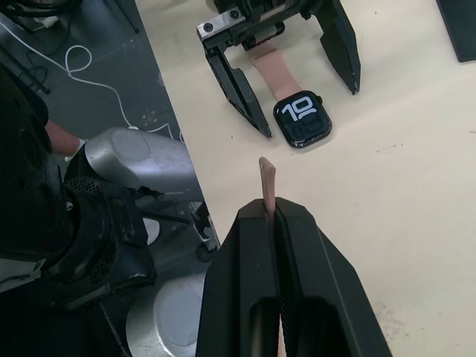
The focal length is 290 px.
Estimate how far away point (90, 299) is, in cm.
25.7
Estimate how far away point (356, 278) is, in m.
0.065
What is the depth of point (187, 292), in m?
0.315
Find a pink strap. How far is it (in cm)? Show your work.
Location: (266, 59)
Edge pixels: (263, 77), (285, 65)
Apparent span = √((285 − 263)² + (77 − 65)²) = 25 px
Actual span ≈ 2.1 cm
Distance from the camera = focal length × actual span ÷ apparent span = 290 × 2.1 ÷ 25 = 24.4 cm
